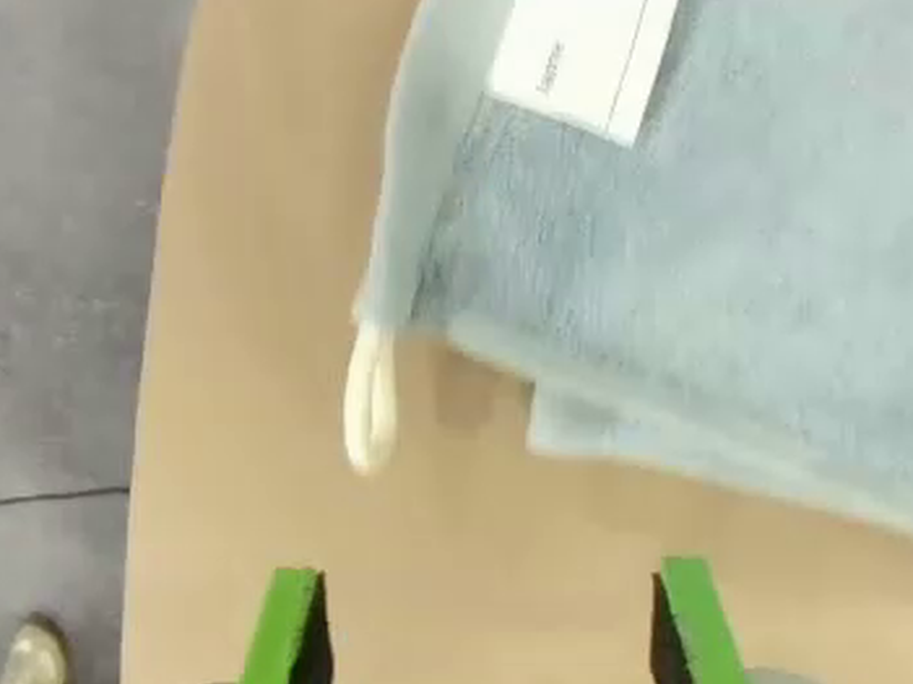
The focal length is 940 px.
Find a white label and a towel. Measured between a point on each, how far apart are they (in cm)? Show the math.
White label: pixel (583, 42), depth ~ 18.2 cm
Towel: pixel (906, 269), depth ~ 18.6 cm
Offset in the image plane ~ 8.2 cm
Depth offset = 18.6 - 18.2 = 0.4 cm
Total distance = sqrt(offset in the image plane**2 + depth offset**2) = sqrt(8.2**2 + 0.4**2) = 8.2 cm
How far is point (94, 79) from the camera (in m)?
1.116
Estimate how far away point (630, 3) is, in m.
0.178
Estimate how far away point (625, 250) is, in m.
0.195
